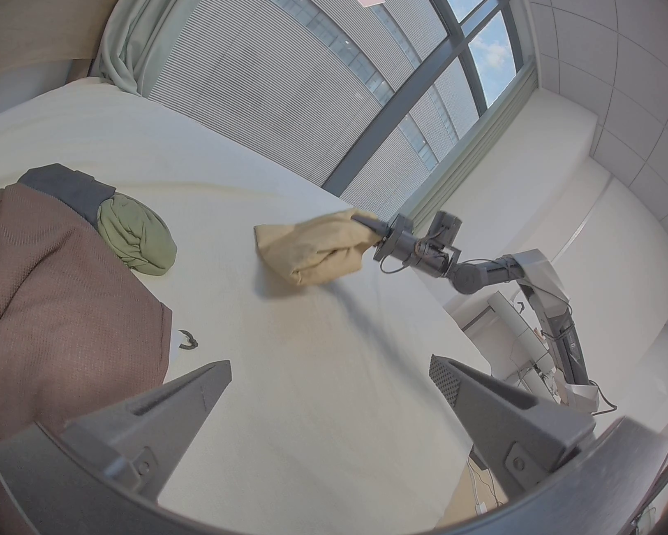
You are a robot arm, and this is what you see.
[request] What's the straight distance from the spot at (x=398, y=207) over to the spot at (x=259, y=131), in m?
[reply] 1.439 m
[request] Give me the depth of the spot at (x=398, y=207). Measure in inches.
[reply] 78.8 in
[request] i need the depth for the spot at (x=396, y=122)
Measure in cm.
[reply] 124.0 cm
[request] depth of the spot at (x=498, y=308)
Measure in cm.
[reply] 186.0 cm
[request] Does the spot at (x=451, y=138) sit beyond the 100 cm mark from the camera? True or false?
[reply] true
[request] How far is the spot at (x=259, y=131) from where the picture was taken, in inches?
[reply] 41.5 in
